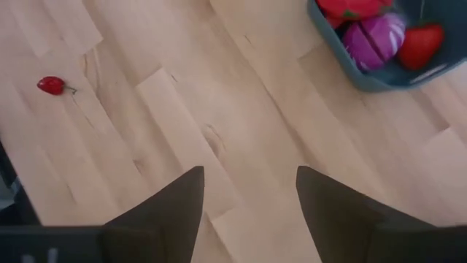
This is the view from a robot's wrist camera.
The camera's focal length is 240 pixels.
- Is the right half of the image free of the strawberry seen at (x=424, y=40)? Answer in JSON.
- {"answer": "no"}
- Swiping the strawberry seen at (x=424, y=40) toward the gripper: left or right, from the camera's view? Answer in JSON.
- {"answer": "left"}
